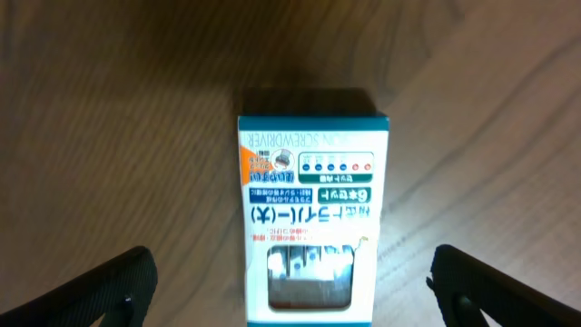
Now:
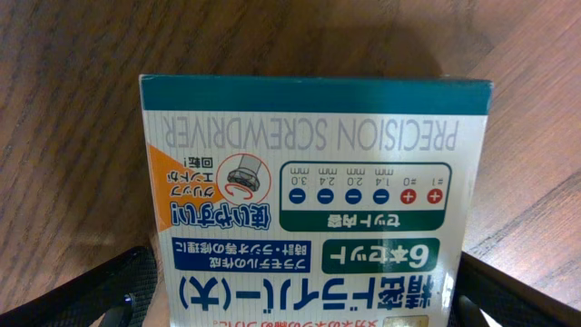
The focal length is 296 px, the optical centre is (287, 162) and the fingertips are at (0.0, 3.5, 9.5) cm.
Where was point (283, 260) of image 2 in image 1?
[300, 197]
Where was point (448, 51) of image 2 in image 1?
[376, 96]
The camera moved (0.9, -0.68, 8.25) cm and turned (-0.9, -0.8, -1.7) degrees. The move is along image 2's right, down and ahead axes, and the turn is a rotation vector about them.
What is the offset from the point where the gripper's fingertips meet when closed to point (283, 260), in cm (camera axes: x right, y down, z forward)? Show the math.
In image 1: (300, 197)
Lens distortion: small
Without the rotation = (300, 197) rotated by (0.9, 0.8, 1.7) degrees = (303, 193)
Disparity in y = 193 - 260 = -67 px
Pixels from centre = 193 - 162 = 31 px
Depth = (focal length * move down - pixels from centre * move ahead) / disparity = (296 * (-0.68) - 31 * 8.25) / (-67) = (-201.28 - 255.75) / (-67) = -457.03 / (-67) = 6.8 cm
Right of the camera = (x - centre x) * depth / focal length = (283 - 287) * 6.8 / 296 = -0.1 cm
Down from the camera = (y - centre y) * depth / focal length = (260 - 162) * 6.8 / 296 = 2.3 cm
Offset = (right, down, depth) - fingertips = (-0.1, 2.3, 6.8) - (0.0, 3.5, 9.5) = (-0.1, -1.2, -2.7) cm
Between the fingers? no
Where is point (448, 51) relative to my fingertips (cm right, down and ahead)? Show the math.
In image 1: (376, 96)
Lens distortion: small
Without the rotation = (376, 96) rotated by (0.9, 0.8, 1.7) degrees = (383, 94)
Disparity in x = 383 - 448 = -65 px
Pixels from centre = 383 - 287 = 96 px
Depth = (focal length * move right - pixels from centre * move ahead) / disparity = (296 * 0.9 - 96 * 8.25) / (-65) = (266.4 - 792) / (-65) = -525.6 / (-65) = 8.1 cm
Right of the camera = (x - centre x) * depth / focal length = (448 - 287) * 8.1 / 296 = 4.4 cm
Down from the camera = (y - centre y) * depth / focal length = (51 - 162) * 8.1 / 296 = -3.0 cm
Offset = (right, down, depth) - fingertips = (4.4, -3.0, 8.1) - (0.0, 3.5, 9.5) = (4.4, -6.5, -1.4) cm
Between the fingers? no
